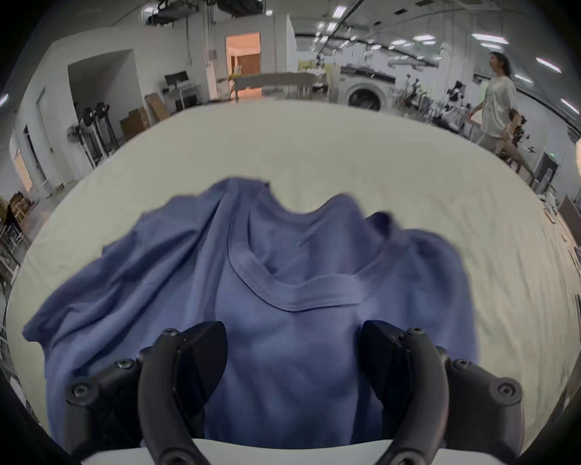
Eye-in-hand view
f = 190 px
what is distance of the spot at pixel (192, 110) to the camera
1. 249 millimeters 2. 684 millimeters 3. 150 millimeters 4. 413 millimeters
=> 2
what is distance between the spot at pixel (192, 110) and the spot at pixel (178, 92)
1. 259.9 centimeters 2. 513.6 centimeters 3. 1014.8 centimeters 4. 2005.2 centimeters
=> 2
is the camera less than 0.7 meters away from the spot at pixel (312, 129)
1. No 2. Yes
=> 2
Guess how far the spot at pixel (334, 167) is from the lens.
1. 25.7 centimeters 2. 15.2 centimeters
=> 1
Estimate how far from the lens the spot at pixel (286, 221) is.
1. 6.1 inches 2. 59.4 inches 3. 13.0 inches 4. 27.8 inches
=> 1
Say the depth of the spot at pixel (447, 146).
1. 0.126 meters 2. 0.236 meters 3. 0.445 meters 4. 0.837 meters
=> 3
